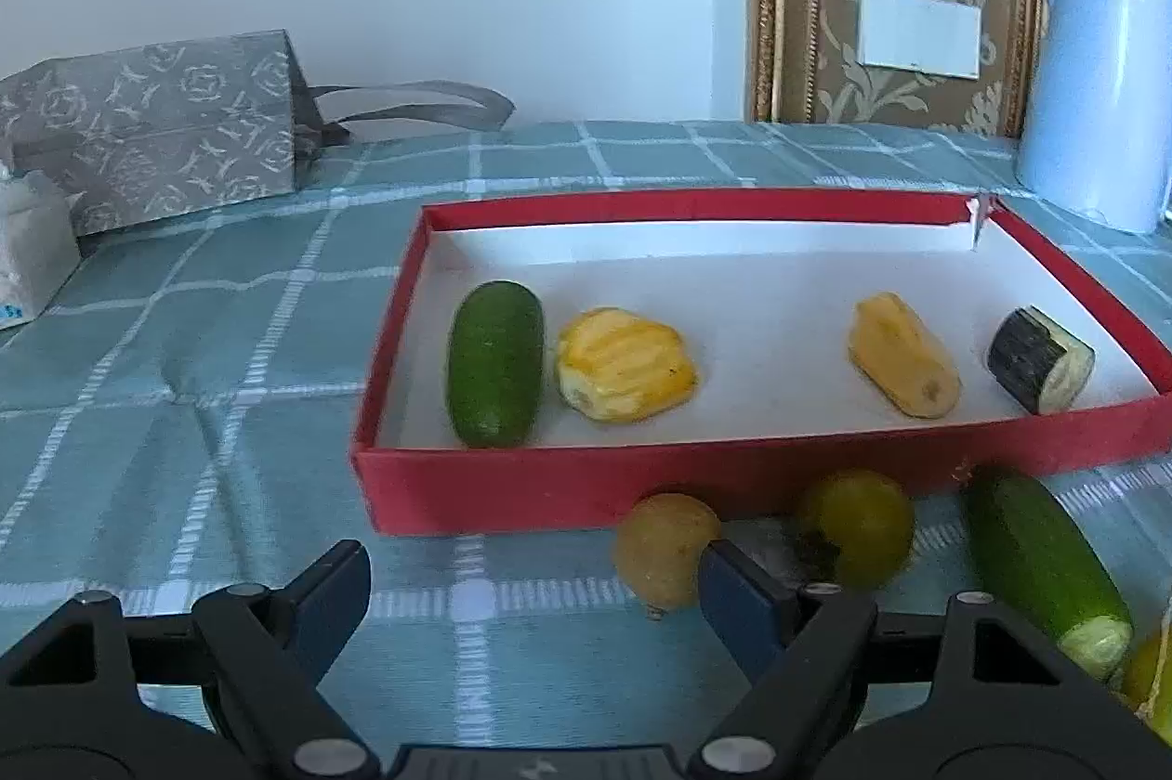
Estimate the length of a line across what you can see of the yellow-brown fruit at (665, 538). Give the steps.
Physical size ≈ 2.9 cm
Edge pixels: (640, 601), (684, 494)
Apparent size = √((684 − 640)² + (601 − 494)²) = 116 px
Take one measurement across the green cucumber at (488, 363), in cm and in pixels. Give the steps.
Physical size ≈ 3.2 cm
Edge pixels: (446, 363), (543, 365)
Apparent size = √((543 − 446)² + (365 − 363)²) = 97 px
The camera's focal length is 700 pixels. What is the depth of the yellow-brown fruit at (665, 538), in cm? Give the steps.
Distance = focal length × physical size ÷ apparent size = 700 × 2.9 ÷ 116 = 17.5 cm
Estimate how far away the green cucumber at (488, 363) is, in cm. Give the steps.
Distance = focal length × physical size ÷ apparent size = 700 × 3.2 ÷ 97 = 23.1 cm
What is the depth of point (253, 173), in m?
0.426
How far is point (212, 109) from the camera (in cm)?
41.1
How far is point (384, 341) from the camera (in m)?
0.230
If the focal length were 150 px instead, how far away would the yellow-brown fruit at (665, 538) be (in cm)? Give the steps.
Distance = focal length × physical size ÷ apparent size = 150 × 2.9 ÷ 116 = 3.8 cm
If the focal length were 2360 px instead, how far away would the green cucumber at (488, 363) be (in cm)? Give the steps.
Distance = focal length × physical size ÷ apparent size = 2360 × 3.2 ÷ 97 = 77.9 cm
